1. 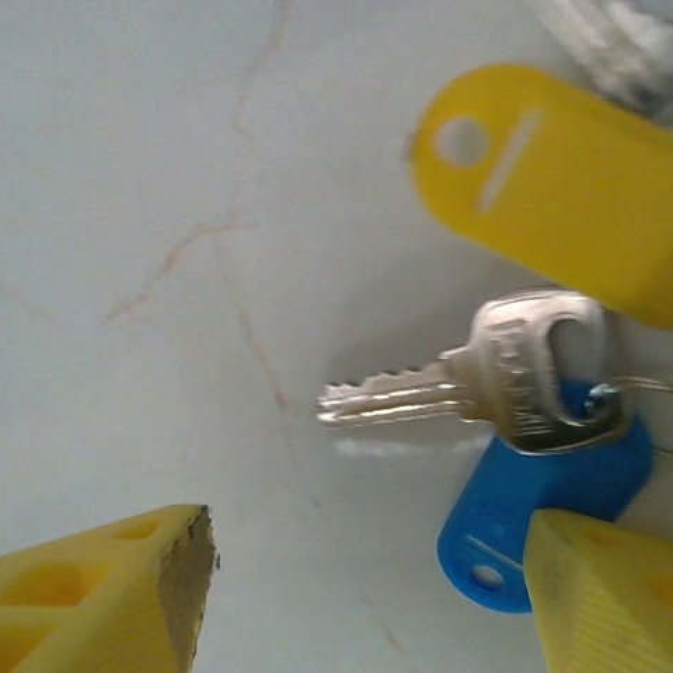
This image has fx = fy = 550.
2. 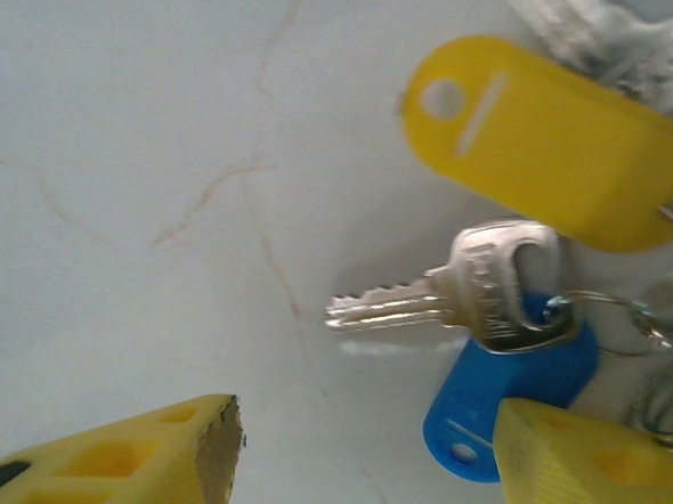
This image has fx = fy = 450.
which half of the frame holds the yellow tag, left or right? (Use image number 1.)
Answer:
right
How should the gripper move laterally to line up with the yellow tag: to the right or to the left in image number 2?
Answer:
right
